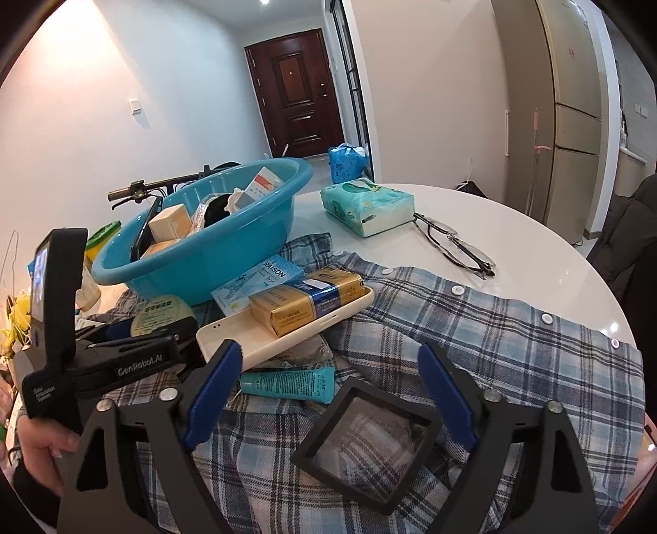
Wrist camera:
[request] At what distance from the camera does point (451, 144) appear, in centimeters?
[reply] approximately 129.3 centimetres
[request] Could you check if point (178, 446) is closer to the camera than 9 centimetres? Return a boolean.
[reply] true
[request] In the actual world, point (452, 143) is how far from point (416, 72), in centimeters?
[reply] approximately 49.9 centimetres
